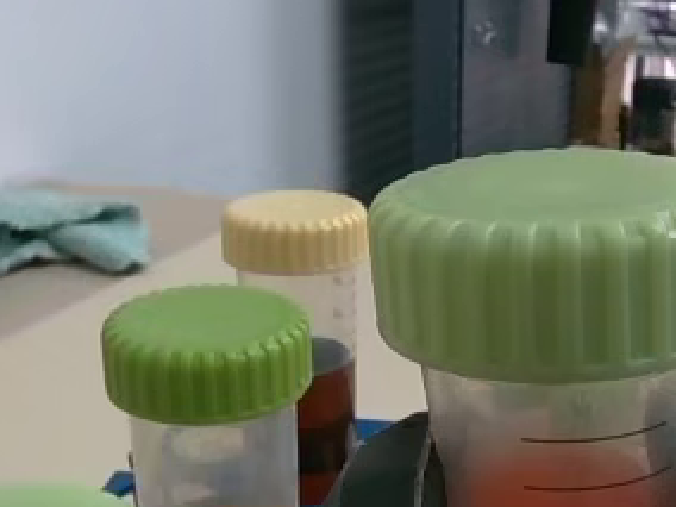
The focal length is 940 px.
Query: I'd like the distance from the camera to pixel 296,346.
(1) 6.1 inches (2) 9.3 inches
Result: 1
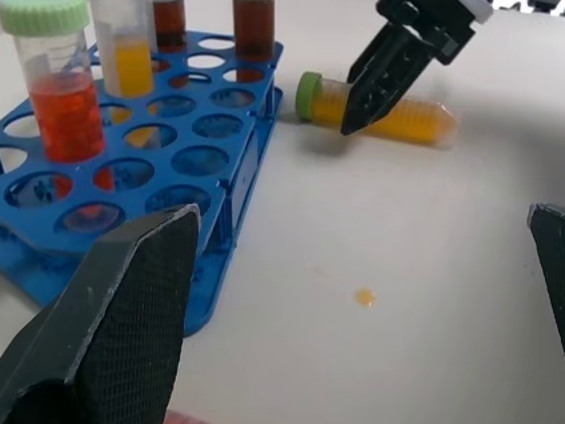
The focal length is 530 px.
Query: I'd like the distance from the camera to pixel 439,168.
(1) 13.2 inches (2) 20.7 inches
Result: 1
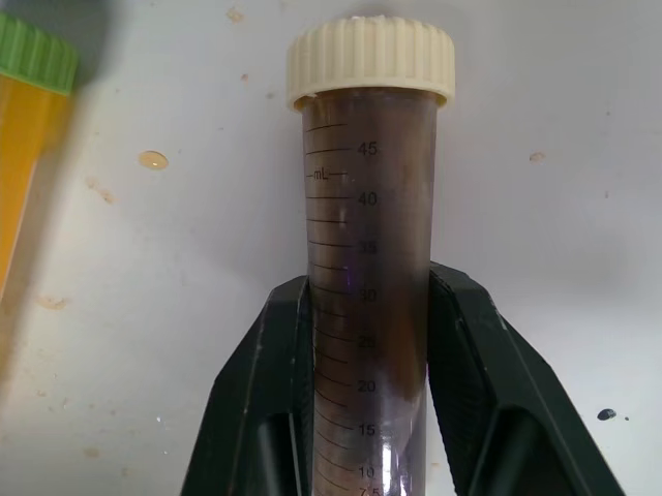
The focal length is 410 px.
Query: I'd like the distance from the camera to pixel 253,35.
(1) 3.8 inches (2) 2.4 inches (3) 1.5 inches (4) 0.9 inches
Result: 1
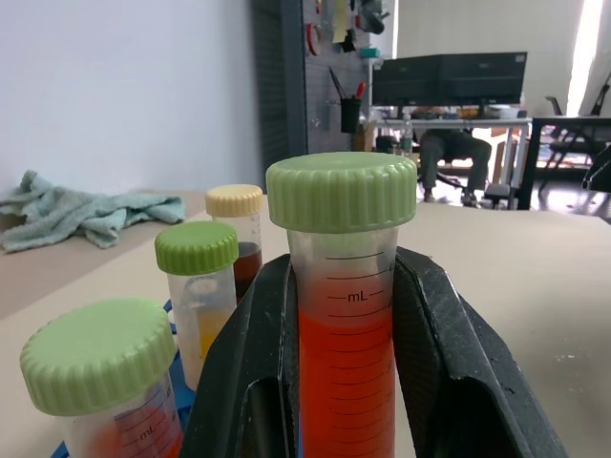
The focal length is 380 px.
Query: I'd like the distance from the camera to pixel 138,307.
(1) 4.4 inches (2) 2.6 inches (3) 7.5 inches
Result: 1
